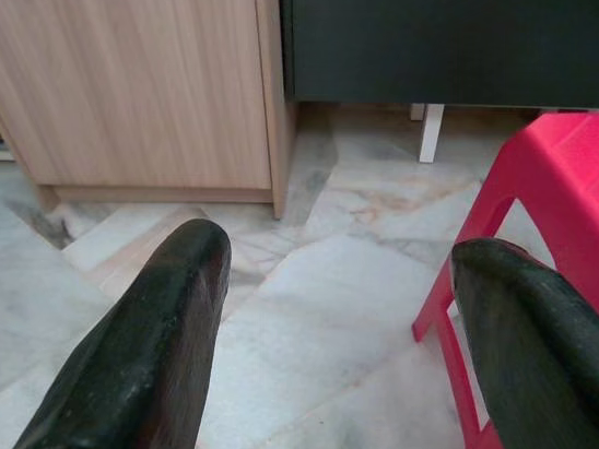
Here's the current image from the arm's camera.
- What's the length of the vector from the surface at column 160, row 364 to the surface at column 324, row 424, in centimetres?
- Roughly 68.6 centimetres
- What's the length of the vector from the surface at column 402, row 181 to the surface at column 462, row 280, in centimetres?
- Roughly 108.3 centimetres
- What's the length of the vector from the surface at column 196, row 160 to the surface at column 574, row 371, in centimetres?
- Roughly 93.5 centimetres
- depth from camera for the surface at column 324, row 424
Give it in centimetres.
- Roughly 67.9 centimetres
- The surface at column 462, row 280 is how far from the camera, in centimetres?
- Roughly 9.6 centimetres
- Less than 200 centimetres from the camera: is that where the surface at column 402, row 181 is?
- Yes
